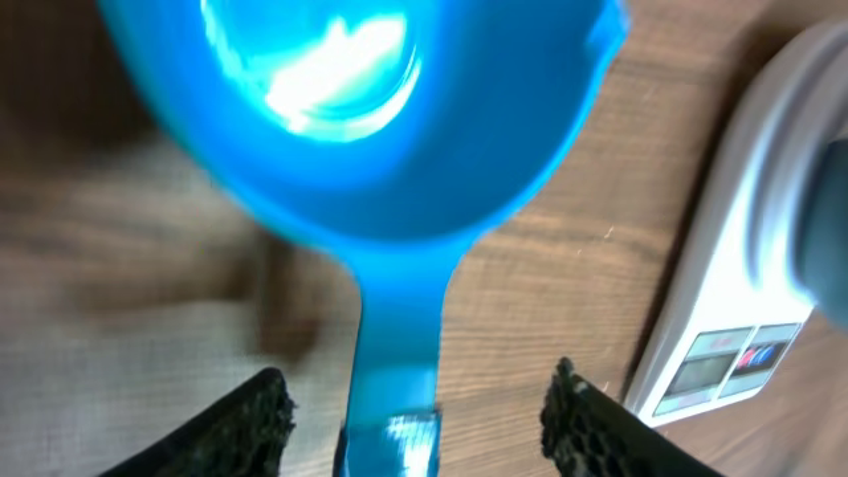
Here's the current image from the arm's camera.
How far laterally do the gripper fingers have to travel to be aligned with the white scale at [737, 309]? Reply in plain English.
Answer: In the left-right direction, the white scale is displaced from the claw by 6.4 inches to the right.
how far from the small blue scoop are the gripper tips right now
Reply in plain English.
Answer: The Euclidean distance from the gripper fingertips to the small blue scoop is 2.8 inches.
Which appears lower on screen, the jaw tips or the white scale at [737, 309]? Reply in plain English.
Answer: In the shot, the jaw tips appear lower than the white scale at [737, 309].
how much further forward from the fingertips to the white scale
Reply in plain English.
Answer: Depth-wise, along the approach, the white scale lies in front of the fingers by 4.4 inches.
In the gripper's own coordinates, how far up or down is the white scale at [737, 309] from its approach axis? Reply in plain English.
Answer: The TCP, moving up or down in the gripper's frame to center on the white scale at [737, 309], needs to go 2.3 inches down.
